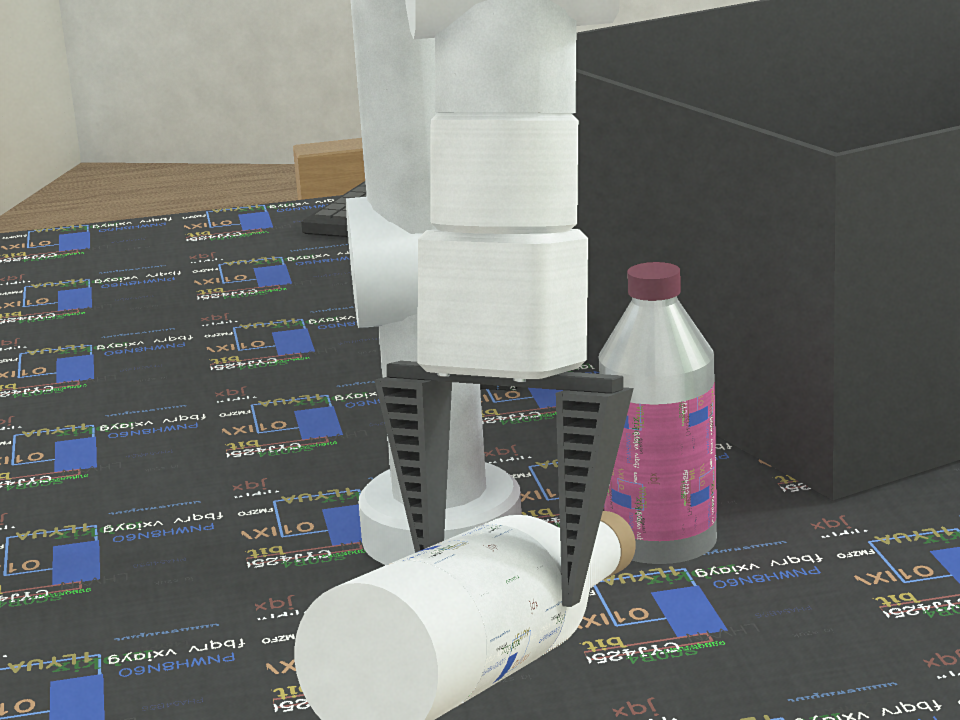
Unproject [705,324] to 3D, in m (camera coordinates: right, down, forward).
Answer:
(0.149, -0.024, 1.285)

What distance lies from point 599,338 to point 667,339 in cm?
31.4

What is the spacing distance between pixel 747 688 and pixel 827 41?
2.439 ft

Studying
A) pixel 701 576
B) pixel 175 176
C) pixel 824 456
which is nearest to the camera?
pixel 701 576

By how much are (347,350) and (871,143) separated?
19.39 inches

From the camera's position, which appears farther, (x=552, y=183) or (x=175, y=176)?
(x=175, y=176)

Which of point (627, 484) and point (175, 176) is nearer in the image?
point (627, 484)

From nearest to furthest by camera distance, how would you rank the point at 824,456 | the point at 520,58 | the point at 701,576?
the point at 520,58, the point at 701,576, the point at 824,456

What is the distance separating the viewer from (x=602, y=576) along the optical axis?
875 millimetres

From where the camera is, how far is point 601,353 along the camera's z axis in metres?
1.129

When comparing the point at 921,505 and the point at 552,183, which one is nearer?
the point at 552,183

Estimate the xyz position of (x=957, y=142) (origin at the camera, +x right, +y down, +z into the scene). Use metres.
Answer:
(0.286, -0.130, 1.164)

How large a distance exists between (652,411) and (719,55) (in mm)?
525

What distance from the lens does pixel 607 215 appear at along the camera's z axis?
136.6 cm

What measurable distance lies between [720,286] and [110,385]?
484mm

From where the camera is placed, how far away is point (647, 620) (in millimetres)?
1080

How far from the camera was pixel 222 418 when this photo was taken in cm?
138.8

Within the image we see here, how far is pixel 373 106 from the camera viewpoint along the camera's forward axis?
106.7cm

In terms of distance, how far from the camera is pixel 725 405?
1286mm

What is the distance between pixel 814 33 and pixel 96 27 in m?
3.715

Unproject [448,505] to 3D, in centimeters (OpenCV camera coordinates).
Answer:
(-1.9, 8.6, 114.8)

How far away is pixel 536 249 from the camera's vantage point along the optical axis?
75.8cm

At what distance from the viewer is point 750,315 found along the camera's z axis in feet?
4.054
